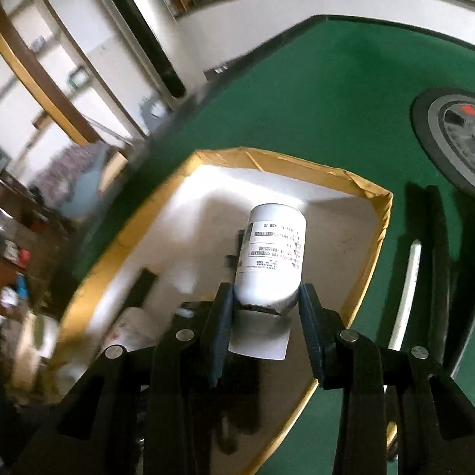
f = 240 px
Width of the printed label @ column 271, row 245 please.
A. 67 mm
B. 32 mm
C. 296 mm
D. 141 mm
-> B. 32 mm
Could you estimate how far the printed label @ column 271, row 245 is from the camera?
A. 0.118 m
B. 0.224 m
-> A. 0.118 m
